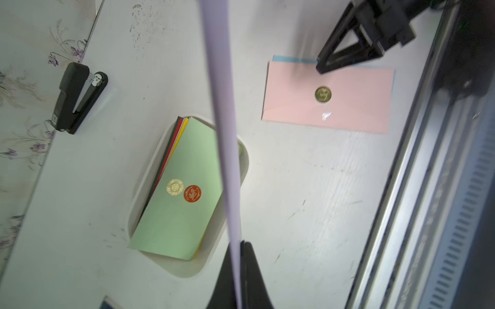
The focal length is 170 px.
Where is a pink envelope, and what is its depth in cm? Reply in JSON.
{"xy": [356, 110], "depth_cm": 31.6}
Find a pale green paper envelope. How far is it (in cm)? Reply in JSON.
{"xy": [174, 220], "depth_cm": 28.6}
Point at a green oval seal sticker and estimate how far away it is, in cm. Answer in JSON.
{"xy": [322, 93], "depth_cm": 32.7}
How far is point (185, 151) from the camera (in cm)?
28.4
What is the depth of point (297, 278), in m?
0.312
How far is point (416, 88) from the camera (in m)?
0.306
